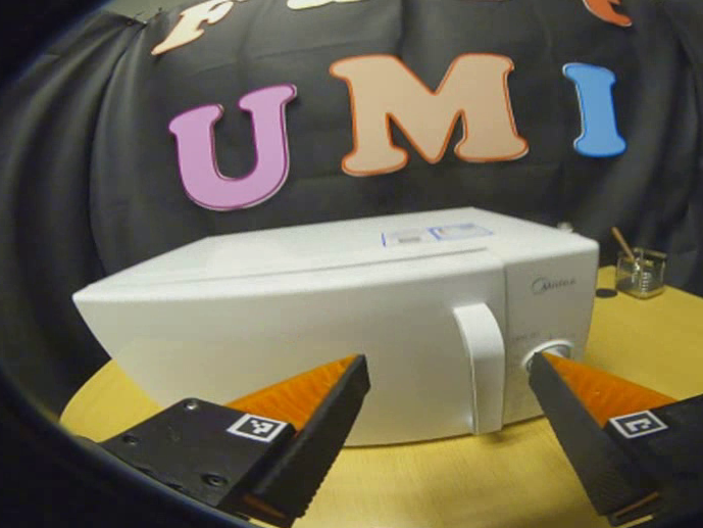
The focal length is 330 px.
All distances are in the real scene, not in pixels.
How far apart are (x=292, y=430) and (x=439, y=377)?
0.16 m

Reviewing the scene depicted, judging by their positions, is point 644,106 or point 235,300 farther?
point 644,106

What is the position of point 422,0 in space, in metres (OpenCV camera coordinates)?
(0.101, -0.671, 0.496)

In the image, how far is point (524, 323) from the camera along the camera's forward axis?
19.6 centimetres

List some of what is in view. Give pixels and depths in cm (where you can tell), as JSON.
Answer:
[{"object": "small glass jar", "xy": [639, 273]}, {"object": "white microwave oven", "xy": [321, 317], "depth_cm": 20.2}]

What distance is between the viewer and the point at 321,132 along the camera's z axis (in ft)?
1.94

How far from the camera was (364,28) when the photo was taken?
1.705ft

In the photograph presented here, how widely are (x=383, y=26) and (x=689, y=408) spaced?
2.552ft

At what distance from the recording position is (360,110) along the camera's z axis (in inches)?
21.64

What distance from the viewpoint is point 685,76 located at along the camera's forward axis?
0.988ft

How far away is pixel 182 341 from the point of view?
0.22 metres

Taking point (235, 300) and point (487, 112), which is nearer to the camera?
point (235, 300)

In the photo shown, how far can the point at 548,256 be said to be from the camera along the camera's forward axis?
7.06 inches

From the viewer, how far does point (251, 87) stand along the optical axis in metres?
0.56

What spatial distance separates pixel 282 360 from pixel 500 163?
0.53 meters

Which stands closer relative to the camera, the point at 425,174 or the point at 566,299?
the point at 566,299

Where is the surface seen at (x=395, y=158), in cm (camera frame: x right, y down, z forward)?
(7.5, -22.2, 57.6)

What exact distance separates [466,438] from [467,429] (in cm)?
2.1
